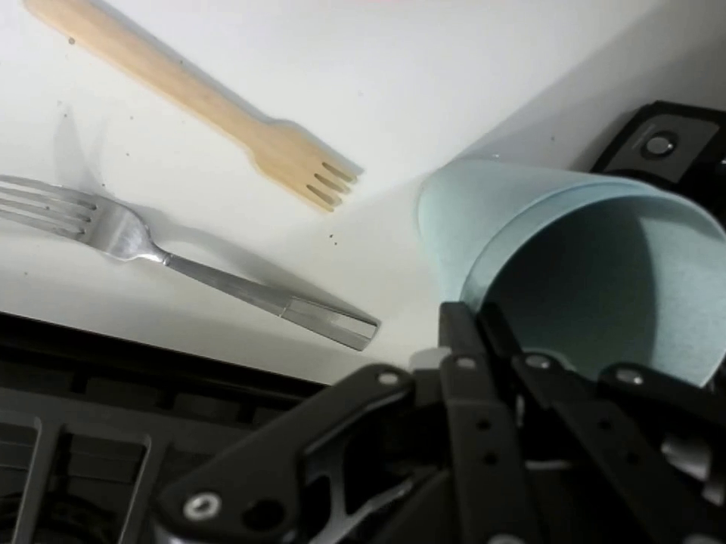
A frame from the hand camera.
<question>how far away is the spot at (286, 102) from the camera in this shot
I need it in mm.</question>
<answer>269</answer>
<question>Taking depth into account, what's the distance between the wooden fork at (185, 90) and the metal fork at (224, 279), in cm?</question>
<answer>9.5</answer>
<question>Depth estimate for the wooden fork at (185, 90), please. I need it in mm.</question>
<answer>257</answer>
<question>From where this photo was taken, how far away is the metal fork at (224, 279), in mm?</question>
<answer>294</answer>
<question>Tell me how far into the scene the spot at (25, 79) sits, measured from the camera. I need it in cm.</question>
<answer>24.3</answer>
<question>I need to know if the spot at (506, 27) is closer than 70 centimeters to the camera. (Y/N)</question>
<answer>Y</answer>
